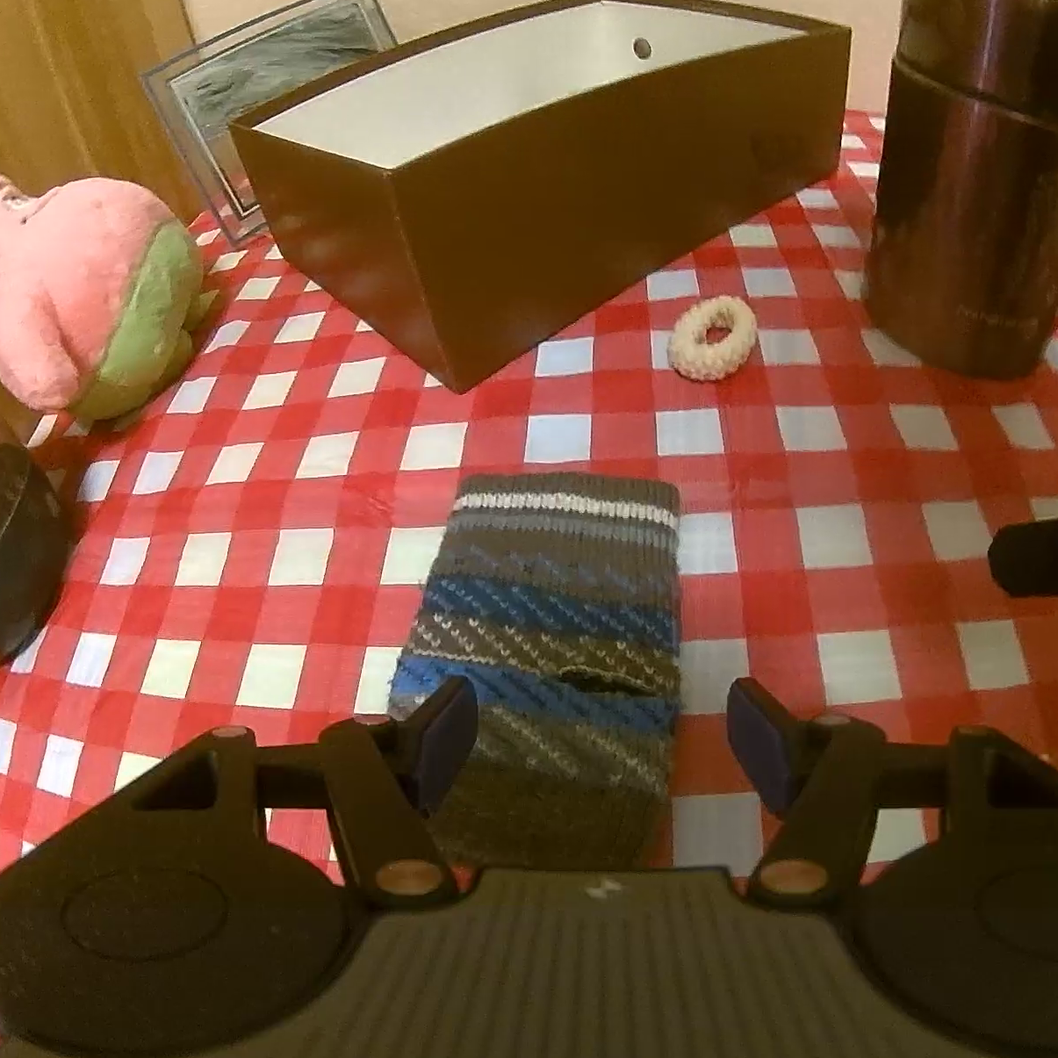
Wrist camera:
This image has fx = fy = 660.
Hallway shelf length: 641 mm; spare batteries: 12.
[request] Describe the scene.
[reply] A dark gripper reaches over a table with a red and white checked cloth, where a striped knitted item lies flat between its fingers. Behind it are an open brown box with a pale interior, a small cream ring and a tall dark cylindrical container. A pink and green plush toy sits on the left, and a framed picture leans behind the box.
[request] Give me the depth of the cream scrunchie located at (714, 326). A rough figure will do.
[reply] 0.31 m
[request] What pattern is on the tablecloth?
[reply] It has a red and white checked pattern.
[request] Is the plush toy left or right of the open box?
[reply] Left
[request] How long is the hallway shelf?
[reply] 641 mm
